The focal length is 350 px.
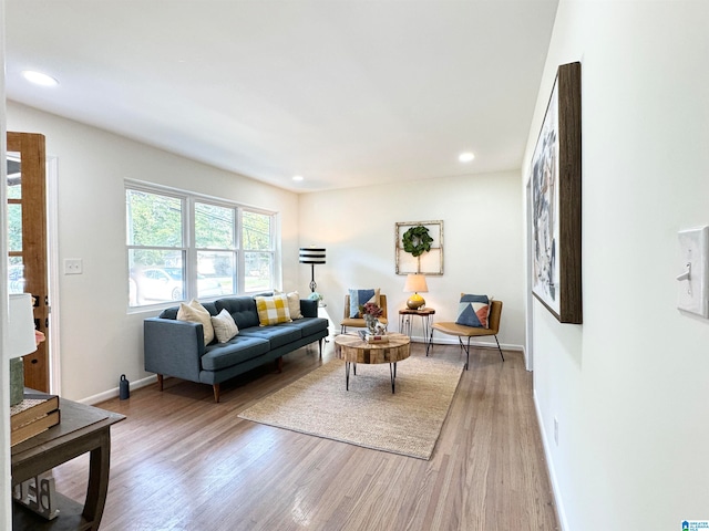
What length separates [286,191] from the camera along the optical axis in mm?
5844

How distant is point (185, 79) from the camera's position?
229 cm

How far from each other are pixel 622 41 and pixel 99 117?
3.56 meters

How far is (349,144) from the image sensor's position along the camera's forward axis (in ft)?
11.8

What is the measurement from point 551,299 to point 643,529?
1035mm

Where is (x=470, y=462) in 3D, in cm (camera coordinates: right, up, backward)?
(72, -123, -215)

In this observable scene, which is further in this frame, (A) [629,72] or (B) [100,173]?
(B) [100,173]

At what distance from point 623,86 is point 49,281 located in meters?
3.79

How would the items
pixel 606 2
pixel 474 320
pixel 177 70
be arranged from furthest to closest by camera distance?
1. pixel 474 320
2. pixel 177 70
3. pixel 606 2

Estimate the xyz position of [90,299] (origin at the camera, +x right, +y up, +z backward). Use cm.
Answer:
(-237, -30, -312)

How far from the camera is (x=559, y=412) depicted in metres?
1.80

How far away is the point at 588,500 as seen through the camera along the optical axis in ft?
3.97

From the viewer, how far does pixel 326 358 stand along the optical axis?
14.7 ft

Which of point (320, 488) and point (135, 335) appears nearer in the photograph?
point (320, 488)

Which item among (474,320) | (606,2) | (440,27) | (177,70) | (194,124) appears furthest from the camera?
(474,320)

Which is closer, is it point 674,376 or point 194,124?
point 674,376

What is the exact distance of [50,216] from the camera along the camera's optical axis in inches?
113

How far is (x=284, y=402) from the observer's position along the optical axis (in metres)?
3.09

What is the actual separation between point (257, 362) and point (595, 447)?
9.74 ft

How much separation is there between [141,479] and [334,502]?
115 cm

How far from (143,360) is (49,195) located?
1741mm

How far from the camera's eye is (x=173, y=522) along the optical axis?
1684mm

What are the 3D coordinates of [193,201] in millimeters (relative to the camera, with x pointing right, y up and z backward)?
(-1945, 769, -4195)
